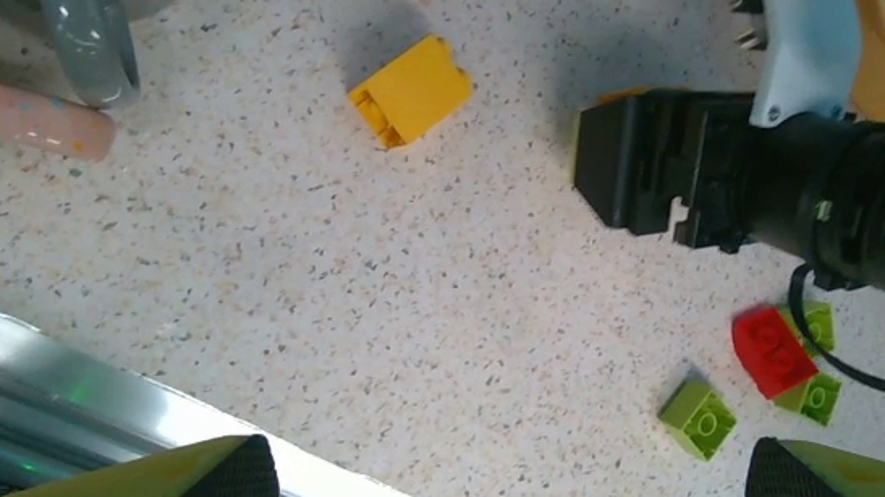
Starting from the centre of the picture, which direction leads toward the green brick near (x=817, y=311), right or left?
right
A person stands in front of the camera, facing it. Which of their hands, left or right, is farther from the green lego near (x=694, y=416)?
right
